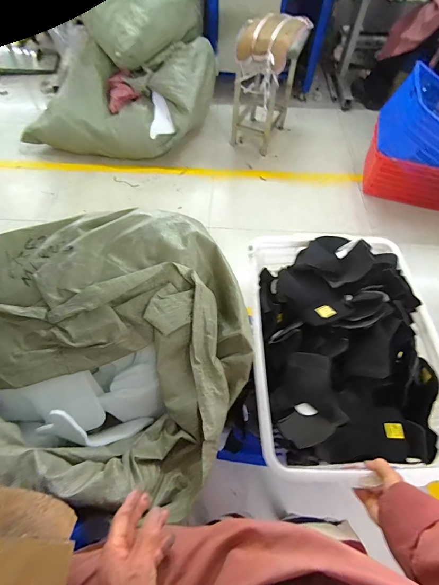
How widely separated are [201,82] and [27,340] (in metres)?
1.499

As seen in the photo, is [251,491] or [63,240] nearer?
[63,240]

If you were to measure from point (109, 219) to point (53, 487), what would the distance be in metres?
0.516

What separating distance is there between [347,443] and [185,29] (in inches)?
76.15

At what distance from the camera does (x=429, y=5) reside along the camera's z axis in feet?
4.700

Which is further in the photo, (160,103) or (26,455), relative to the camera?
(160,103)

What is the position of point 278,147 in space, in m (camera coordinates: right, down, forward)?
(0.341, -0.848, 1.803)

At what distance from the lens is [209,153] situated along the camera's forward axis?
5.406 ft

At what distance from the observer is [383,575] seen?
1.055 ft

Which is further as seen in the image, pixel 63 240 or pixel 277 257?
pixel 277 257

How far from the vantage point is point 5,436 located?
55.2cm

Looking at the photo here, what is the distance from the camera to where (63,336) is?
0.615 metres

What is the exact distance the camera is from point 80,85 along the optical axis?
5.167 feet

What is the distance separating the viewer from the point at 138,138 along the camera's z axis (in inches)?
61.66

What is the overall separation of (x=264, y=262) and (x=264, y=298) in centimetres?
11.5

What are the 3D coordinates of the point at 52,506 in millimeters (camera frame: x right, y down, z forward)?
(-209, 269, 389)

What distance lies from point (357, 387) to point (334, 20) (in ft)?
8.624

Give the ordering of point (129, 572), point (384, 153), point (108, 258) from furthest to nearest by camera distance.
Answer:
point (384, 153), point (108, 258), point (129, 572)

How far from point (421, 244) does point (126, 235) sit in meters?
1.400

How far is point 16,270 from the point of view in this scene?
65.4cm

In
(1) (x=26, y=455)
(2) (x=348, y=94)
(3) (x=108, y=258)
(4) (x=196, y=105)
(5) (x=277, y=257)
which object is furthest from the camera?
(2) (x=348, y=94)

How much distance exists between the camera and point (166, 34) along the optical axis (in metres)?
1.476

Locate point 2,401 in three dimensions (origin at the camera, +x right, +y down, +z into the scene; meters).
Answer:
(-0.442, 0.223, 0.630)
